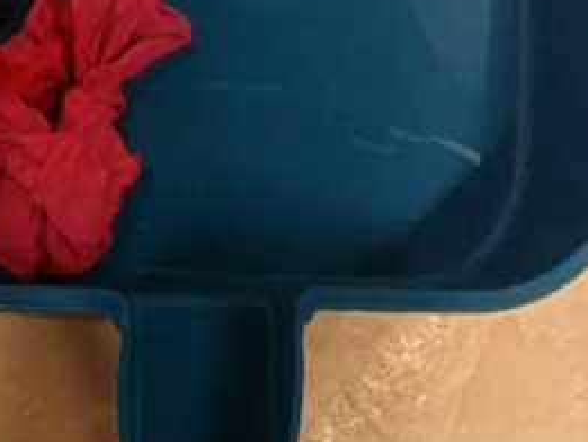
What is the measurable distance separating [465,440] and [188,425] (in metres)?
0.060

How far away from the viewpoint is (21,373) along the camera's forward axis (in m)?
0.107

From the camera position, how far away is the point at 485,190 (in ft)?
0.397

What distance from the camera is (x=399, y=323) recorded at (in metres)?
0.123

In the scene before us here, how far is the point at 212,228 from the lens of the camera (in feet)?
0.364

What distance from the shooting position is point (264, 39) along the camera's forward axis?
0.376 ft

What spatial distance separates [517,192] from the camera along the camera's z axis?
12.0 cm

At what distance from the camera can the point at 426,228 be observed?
0.118 metres

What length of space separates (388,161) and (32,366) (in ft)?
0.196

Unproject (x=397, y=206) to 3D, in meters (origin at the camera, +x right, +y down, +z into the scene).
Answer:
(0.015, -0.002, 0.118)

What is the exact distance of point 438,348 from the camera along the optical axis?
0.124 m

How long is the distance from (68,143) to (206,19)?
0.112 feet

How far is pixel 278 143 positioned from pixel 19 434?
2.21 inches

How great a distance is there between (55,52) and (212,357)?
42 millimetres

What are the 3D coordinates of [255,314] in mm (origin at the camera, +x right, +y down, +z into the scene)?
(-4, 10, 84)

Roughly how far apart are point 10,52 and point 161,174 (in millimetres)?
28

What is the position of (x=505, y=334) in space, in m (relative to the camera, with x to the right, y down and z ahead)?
(0.035, 0.019, 0.128)

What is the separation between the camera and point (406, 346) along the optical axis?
0.123m
